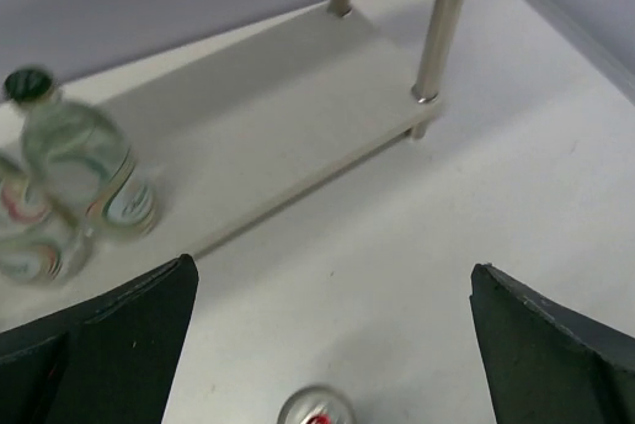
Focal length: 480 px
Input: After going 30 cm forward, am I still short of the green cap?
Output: no
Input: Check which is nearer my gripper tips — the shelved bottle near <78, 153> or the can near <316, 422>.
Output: the can
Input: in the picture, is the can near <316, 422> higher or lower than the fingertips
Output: lower
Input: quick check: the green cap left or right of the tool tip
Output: left
